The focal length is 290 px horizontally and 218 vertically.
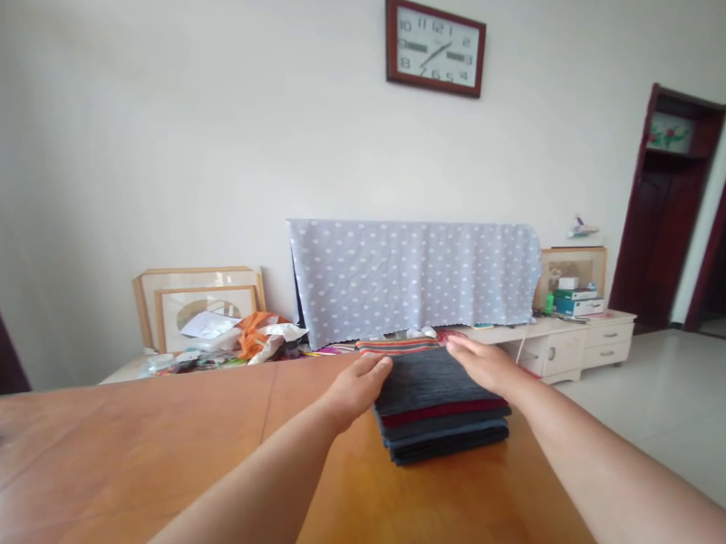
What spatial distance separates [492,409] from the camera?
1.272 ft

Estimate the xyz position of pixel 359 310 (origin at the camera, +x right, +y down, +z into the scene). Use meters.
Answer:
(-0.015, 0.240, 1.375)

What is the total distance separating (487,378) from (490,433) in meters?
0.154

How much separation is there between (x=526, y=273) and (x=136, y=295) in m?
1.998

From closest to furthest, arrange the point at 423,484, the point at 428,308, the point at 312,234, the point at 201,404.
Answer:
the point at 423,484, the point at 201,404, the point at 312,234, the point at 428,308

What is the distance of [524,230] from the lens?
153.4cm

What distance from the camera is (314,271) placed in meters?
1.299

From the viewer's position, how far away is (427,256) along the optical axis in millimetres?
1403

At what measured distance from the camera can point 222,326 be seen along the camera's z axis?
139.1 centimetres

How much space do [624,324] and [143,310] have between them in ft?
9.062

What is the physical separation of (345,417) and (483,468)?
24.2 cm

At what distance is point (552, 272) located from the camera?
1.929 m

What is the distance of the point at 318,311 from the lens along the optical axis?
1.325m

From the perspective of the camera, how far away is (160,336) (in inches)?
59.76

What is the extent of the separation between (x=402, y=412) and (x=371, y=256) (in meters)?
1.033

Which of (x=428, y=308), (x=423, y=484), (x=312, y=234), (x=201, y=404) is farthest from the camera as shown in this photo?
(x=428, y=308)

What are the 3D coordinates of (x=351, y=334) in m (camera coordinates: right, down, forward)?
(-0.053, 0.403, 1.404)

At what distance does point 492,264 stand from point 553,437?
138.4 centimetres

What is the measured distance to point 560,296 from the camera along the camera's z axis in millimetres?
1815

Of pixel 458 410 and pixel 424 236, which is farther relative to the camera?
pixel 424 236

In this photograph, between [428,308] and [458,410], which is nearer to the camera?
[458,410]

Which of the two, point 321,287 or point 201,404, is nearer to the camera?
point 201,404

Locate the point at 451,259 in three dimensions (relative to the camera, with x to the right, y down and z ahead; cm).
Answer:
(45.3, -8.5, 144.0)
